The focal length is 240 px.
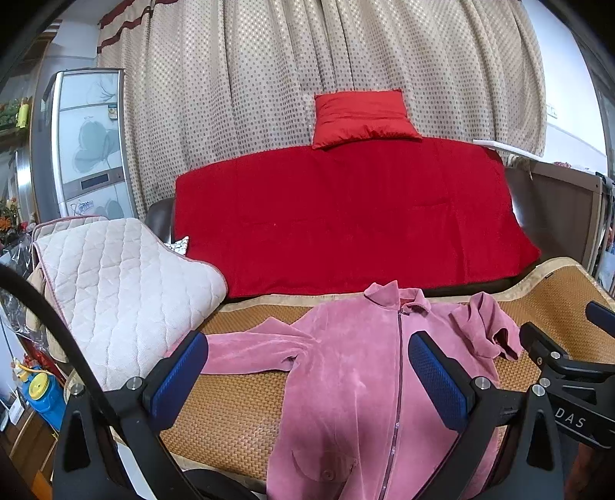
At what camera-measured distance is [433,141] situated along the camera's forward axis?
2.051 feet

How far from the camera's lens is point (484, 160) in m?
0.595

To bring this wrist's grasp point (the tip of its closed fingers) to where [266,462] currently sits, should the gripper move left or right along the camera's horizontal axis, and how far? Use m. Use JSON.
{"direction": "left", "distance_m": 0.059}

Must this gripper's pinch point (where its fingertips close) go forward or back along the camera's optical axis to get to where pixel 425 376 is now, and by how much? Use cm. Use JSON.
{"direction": "back", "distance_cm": 4.2}

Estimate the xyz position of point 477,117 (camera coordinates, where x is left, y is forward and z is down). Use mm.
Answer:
(-755, 662, -635)

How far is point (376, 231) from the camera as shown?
0.633 meters

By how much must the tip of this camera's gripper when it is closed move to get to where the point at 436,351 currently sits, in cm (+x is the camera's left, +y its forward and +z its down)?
(-5.9, -4.3, 0.5)

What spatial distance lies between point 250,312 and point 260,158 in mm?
503

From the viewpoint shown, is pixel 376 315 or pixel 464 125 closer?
pixel 376 315

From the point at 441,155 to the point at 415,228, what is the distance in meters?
0.286

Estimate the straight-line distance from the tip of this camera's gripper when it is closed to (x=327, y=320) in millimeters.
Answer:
386

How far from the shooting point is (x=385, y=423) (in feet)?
0.899

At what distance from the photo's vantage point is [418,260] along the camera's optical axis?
59.3 cm

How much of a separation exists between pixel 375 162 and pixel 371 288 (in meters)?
0.388

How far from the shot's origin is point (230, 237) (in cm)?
71.6

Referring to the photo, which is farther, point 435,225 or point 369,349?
point 435,225

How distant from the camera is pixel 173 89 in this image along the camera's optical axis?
2.492ft

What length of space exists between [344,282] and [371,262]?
0.302 ft

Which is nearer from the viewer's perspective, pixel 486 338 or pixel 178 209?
pixel 486 338

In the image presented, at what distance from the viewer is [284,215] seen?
0.690m

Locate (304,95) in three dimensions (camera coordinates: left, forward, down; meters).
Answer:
(0.005, 0.820, -0.720)

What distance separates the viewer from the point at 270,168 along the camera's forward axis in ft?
2.345

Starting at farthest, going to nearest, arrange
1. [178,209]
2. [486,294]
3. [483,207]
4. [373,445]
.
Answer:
[178,209], [483,207], [486,294], [373,445]

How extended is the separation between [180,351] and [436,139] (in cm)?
86.8

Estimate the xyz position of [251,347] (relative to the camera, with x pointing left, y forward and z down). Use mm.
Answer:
(116, 470, 180)

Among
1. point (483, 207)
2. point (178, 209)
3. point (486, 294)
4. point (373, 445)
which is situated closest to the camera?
point (373, 445)

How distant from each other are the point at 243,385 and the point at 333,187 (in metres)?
0.573
